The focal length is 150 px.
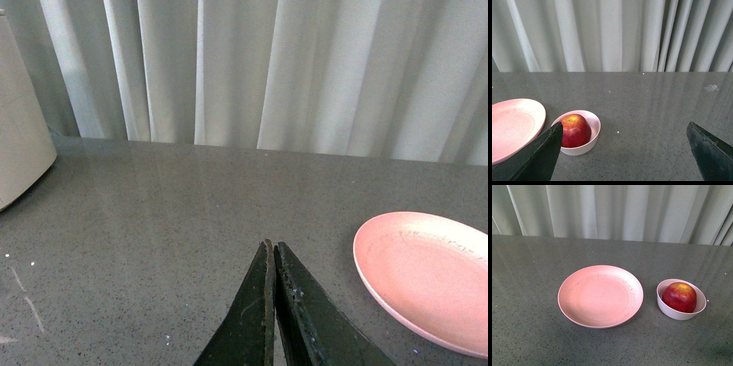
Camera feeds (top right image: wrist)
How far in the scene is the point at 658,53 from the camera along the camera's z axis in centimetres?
66.3

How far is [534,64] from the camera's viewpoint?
0.709 metres

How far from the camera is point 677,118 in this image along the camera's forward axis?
1.464ft

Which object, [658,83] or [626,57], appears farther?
[626,57]

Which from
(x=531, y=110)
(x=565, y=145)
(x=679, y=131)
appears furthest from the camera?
(x=531, y=110)

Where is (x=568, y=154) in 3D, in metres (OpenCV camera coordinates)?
(-0.105, 0.145, 0.349)

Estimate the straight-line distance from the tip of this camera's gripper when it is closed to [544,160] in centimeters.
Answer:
5.1

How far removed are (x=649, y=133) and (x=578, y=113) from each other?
7.95 inches

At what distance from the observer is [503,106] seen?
1.570 ft

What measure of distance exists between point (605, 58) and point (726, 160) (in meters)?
0.658

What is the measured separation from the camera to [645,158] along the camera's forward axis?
1.113 ft

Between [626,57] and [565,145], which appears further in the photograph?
[626,57]

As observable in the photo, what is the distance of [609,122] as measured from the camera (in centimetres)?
43.5

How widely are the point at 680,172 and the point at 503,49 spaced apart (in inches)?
32.87

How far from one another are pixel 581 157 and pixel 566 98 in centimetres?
25.7

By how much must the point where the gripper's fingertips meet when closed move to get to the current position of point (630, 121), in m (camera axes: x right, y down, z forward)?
(0.044, 0.063, 0.337)

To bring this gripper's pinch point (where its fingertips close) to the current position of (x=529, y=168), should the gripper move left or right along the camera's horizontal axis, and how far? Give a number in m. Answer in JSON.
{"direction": "left", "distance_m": 0.045}

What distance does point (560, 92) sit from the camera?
57.9cm

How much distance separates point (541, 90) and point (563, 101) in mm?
130

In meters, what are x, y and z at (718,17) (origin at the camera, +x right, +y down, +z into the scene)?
(0.408, -0.289, 0.574)

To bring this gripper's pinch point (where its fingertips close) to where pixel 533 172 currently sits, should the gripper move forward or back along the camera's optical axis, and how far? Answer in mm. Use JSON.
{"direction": "back", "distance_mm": 31}

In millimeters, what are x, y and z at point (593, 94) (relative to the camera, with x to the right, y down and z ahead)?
(-72, 8, 563)

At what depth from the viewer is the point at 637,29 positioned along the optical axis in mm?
629

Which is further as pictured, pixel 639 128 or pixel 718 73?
pixel 718 73

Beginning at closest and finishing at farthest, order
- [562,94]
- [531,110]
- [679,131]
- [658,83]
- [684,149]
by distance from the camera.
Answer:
[684,149]
[679,131]
[531,110]
[562,94]
[658,83]

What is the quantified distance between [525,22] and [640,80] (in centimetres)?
52.4

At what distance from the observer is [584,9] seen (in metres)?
0.596
